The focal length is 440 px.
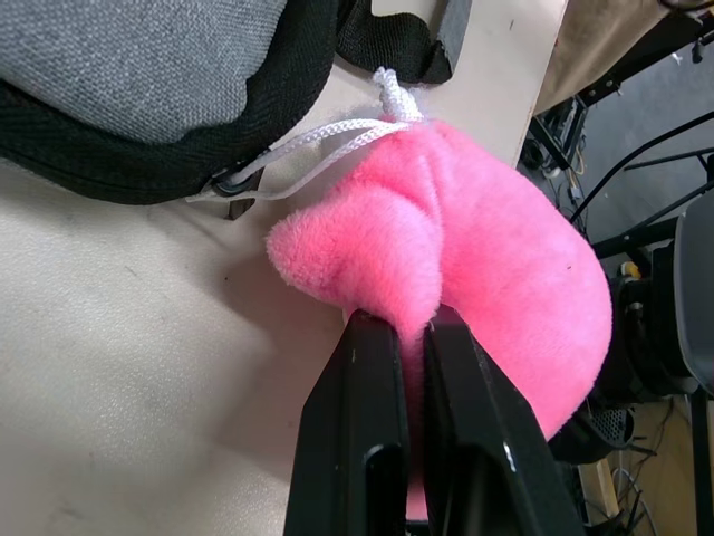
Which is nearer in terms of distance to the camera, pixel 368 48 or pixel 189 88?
pixel 189 88

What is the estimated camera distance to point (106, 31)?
0.066 m

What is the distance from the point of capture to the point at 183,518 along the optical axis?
8.8cm

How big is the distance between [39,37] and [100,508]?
82 millimetres

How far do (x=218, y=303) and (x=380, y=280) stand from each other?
4.5 cm

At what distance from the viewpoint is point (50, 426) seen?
82 mm

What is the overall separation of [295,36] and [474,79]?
11.3 cm

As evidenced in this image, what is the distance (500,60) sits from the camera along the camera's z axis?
0.203m

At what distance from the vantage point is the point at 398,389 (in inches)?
2.57

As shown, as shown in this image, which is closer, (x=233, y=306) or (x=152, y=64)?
(x=152, y=64)

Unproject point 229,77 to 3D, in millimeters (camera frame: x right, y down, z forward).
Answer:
(-24, -36, 84)

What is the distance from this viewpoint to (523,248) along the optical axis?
0.325 ft

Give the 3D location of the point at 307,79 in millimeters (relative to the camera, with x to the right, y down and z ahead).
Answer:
(-11, -41, 97)

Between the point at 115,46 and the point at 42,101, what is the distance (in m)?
0.014

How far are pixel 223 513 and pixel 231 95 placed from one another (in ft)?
0.280

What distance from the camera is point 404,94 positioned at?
0.115 m

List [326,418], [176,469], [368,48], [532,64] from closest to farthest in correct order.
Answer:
[326,418], [176,469], [368,48], [532,64]

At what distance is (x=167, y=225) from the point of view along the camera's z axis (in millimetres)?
102

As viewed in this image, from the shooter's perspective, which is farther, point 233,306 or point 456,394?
point 233,306

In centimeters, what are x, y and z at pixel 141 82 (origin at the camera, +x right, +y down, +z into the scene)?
(-3.5, -3.0, 7.1)

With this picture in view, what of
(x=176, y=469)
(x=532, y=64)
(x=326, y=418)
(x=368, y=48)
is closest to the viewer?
(x=326, y=418)

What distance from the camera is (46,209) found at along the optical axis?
0.090 metres

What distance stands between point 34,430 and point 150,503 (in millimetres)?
26
